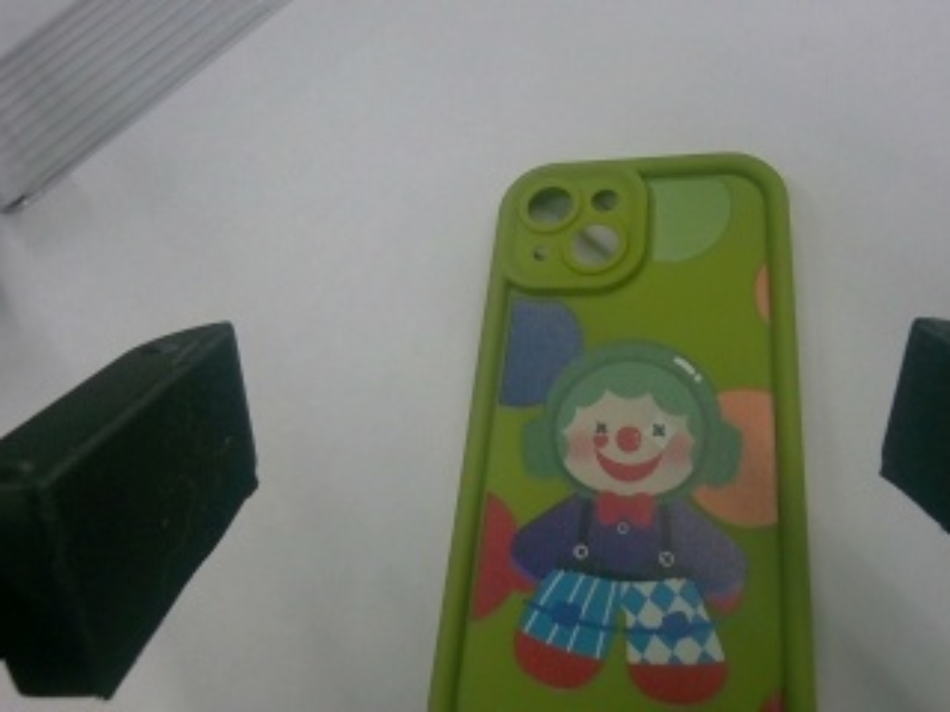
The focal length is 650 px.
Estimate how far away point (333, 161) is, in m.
0.219
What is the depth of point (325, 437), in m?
0.177
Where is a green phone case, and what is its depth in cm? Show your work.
Location: (630, 588)
Edge pixels: (470, 433), (800, 433)
Size in pixels = 800 - 470 = 330 px
Real size: about 7.4 cm
Depth = focal length * real size / size in pixels = 650 * 7.4 / 330 = 14.6 cm
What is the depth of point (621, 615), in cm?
13.2
